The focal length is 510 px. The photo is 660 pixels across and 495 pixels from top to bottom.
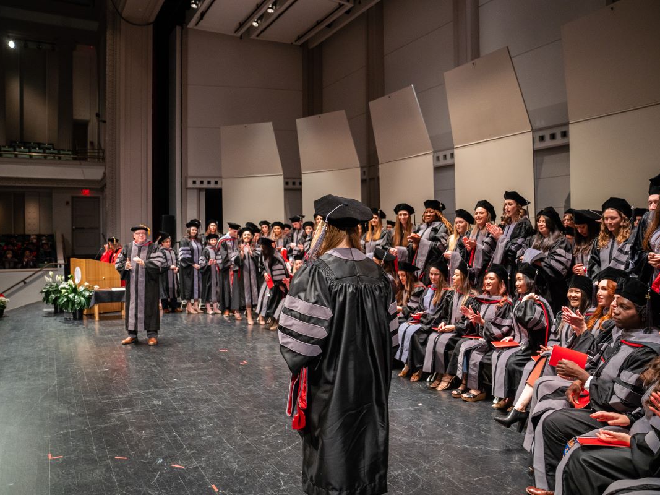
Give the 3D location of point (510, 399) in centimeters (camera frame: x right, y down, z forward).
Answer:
(156, 132, 445)

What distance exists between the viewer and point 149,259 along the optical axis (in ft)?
23.8

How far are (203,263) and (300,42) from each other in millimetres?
7583

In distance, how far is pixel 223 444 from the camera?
366 centimetres

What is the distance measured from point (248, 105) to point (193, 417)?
11.8 meters

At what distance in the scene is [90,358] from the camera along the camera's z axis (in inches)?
253

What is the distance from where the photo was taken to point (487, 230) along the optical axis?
6043mm

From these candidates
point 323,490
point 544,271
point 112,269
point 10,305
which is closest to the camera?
point 323,490

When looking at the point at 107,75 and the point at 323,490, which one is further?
the point at 107,75

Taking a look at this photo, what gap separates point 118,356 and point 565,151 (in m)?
7.18

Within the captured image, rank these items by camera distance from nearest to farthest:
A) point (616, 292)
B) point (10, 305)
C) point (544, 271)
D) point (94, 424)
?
point (616, 292) → point (94, 424) → point (544, 271) → point (10, 305)

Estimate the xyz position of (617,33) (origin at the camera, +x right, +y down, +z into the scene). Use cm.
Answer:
(339, -253, 608)

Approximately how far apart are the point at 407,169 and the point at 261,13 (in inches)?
238

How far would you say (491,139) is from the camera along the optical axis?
8.00m

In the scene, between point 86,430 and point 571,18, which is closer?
point 86,430

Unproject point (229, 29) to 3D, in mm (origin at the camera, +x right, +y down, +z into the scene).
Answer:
(-2736, -5948, 13766)

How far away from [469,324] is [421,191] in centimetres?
483

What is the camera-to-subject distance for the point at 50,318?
10256 mm

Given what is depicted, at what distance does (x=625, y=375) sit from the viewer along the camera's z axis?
9.11 ft

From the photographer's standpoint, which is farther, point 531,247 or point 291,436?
point 531,247

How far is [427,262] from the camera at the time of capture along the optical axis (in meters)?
6.75

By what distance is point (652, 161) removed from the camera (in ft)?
19.5

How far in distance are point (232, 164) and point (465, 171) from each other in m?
6.55
